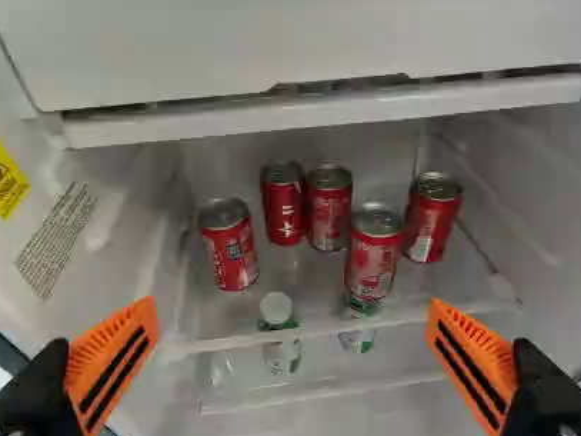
For this photo, is the white cap near column 277, row 310 or pixel column 114, row 13 closer to the camera?
Answer:
pixel column 114, row 13
Depth-wise, which is further back, pixel column 39, row 176 or pixel column 231, row 385?
Answer:
pixel column 231, row 385
Determine whether pixel column 570, row 423 is located at a distance greater than 5 cm from the camera. Reply YES or NO.
Answer:
YES
Need depth of pixel column 504, row 209 from the camera. [cm]
Answer:
37.8
What's the as-the-crow-flies distance from pixel column 570, row 423 to the white cap near column 277, row 310 (cm)?
Answer:
33.9
Find the depth of pixel column 239, row 395. [cm]
Answer:
45.8
Depth estimate for pixel column 294, row 400, please. [cm]
Answer:
46.0
